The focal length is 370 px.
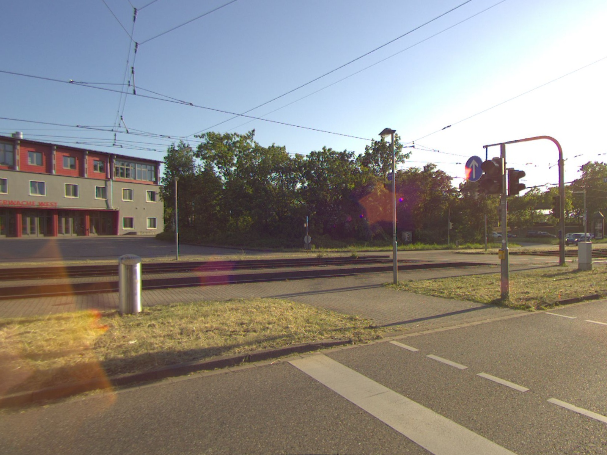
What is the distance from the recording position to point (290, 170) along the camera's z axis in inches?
1791

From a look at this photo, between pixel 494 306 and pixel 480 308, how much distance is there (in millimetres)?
423

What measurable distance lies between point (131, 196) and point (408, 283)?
58915 millimetres

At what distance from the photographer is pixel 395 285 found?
10167 mm

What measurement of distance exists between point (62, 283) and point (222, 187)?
112 feet

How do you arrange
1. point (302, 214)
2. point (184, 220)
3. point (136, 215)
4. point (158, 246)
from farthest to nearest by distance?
1. point (136, 215)
2. point (184, 220)
3. point (302, 214)
4. point (158, 246)

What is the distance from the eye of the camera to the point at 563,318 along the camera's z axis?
6341mm

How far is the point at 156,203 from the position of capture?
6385cm

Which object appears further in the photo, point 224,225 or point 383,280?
point 224,225

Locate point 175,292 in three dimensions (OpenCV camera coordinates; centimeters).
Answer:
(-298, 147, 880)

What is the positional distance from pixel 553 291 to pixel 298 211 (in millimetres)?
34416

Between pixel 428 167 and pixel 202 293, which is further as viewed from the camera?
pixel 428 167

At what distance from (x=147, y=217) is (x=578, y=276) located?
61780 mm

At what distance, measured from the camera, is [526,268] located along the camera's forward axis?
1457cm

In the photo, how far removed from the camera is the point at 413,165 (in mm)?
63168

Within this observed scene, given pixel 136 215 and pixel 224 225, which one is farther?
pixel 136 215

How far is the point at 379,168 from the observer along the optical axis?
5078 cm

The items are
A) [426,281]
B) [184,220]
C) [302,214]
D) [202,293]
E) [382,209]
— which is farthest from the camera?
[382,209]

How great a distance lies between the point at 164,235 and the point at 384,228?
2875cm

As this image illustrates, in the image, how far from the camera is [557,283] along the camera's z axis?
9.84 meters

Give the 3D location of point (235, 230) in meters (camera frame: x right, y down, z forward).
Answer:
(-7.44, 0.35, 41.56)

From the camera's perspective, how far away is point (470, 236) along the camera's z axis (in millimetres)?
55256

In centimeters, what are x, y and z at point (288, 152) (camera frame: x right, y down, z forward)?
(-203, -1020, 5338)
